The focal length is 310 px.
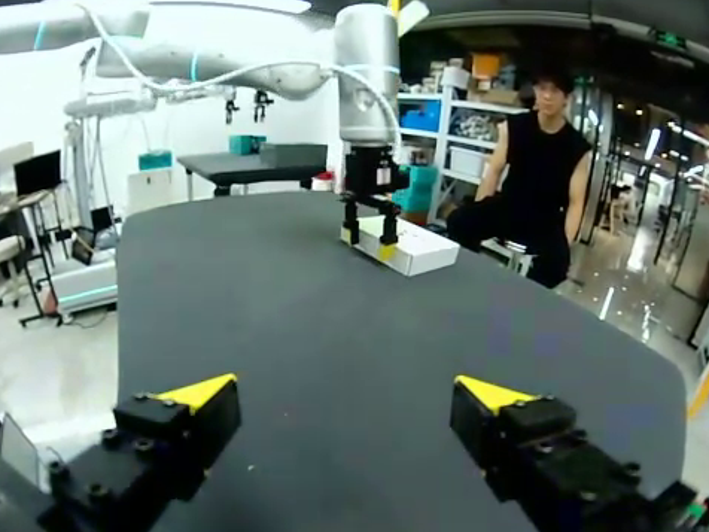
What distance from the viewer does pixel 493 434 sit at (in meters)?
0.076

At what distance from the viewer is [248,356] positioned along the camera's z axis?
1.032ft

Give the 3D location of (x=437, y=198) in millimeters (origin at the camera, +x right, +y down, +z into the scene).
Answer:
(843, -676, 3042)

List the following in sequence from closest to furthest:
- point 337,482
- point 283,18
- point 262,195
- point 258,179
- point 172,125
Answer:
1. point 337,482
2. point 262,195
3. point 258,179
4. point 172,125
5. point 283,18

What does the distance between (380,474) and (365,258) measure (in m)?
0.424

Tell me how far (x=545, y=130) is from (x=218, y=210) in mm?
1339

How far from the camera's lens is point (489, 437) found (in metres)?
0.078

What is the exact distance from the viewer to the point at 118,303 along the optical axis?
355 millimetres

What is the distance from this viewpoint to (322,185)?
3.797m

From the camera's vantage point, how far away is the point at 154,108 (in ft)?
4.619

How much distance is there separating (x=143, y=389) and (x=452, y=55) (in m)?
3.844

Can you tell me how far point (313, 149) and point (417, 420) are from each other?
5.414 feet

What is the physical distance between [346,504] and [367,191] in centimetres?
42.9

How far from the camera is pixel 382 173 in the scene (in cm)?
48.1

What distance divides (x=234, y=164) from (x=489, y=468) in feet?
6.117

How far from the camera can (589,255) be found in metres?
3.345

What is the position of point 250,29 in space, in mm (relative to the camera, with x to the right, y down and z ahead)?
(-1126, -2648, 2598)

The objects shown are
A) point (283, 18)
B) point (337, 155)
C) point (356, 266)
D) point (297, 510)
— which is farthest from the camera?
point (337, 155)

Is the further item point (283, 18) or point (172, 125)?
point (283, 18)

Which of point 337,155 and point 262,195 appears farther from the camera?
point 337,155

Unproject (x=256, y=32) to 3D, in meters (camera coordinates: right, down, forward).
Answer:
(-1.068, -2.633, 2.654)

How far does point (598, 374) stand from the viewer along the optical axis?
316 mm

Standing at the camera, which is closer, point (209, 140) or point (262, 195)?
point (262, 195)
